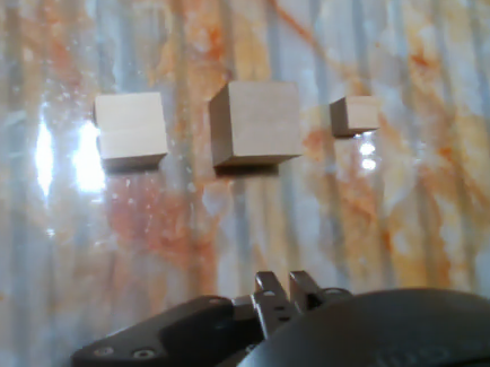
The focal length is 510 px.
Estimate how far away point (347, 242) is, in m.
0.461
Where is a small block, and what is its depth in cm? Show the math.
Pixel: (355, 108)
Opposite edges: (331, 116), (378, 116)
Size in the image = 378 - 331 = 47 px
Real size: about 4.1 cm
Distance from the camera = focal length * real size / size in the image = 510 * 4.1 / 47 = 44.5 cm
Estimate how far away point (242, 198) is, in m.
0.443
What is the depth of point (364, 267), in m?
0.462
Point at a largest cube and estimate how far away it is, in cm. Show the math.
Pixel: (254, 106)
Opposite edges: (210, 124), (298, 121)
Size in the image = sqrt((298 - 210)^2 + (124 - 121)^2) = 88 px
Real size: about 7.4 cm
Distance from the camera = focal length * real size / size in the image = 510 * 7.4 / 88 = 42.9 cm
